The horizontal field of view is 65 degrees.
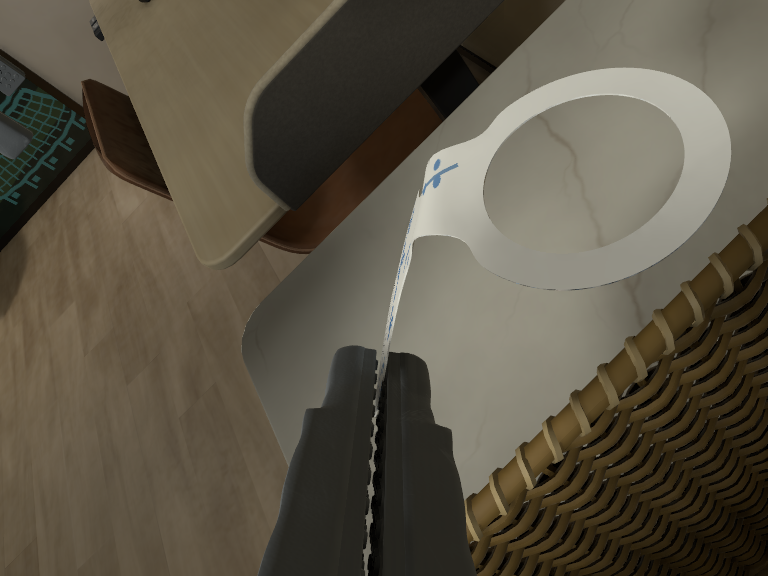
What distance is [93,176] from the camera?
10.586 ft

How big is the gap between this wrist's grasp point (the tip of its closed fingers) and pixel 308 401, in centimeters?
35.6

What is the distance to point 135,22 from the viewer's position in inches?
52.71

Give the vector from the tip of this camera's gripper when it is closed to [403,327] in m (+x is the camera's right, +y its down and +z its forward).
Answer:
(0.017, 0.007, 0.321)

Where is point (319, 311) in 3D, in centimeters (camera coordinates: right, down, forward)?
(-5.8, 2.1, 54.8)

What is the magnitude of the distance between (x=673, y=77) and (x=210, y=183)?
2.700 ft

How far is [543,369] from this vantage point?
16.02 inches

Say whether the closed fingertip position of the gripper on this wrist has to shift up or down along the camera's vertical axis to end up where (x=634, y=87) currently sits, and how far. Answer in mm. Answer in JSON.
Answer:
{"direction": "up", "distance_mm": 62}

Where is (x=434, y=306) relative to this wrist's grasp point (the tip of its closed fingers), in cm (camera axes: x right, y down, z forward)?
(4.2, -1.0, 31.3)

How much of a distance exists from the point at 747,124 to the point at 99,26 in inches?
62.80

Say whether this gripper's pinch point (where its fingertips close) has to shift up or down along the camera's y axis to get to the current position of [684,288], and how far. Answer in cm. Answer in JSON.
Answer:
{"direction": "up", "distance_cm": 2.4}

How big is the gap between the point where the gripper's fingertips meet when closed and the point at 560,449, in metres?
0.059

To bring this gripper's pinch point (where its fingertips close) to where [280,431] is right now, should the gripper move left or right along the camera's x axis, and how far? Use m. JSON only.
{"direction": "left", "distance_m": 0.086}

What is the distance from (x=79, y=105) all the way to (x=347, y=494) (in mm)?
3635

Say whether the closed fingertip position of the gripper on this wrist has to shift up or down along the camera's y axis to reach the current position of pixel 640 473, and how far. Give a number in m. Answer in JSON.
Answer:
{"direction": "down", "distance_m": 0.038}

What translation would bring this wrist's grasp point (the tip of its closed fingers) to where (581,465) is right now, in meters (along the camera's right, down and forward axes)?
(0.064, 0.031, 0.025)

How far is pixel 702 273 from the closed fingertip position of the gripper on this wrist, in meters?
0.098

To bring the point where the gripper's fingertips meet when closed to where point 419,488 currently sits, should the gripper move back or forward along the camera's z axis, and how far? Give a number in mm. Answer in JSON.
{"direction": "back", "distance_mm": 62}

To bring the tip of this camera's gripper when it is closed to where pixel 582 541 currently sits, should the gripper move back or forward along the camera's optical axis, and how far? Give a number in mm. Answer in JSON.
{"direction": "forward", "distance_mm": 46}

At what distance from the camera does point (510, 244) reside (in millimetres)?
109
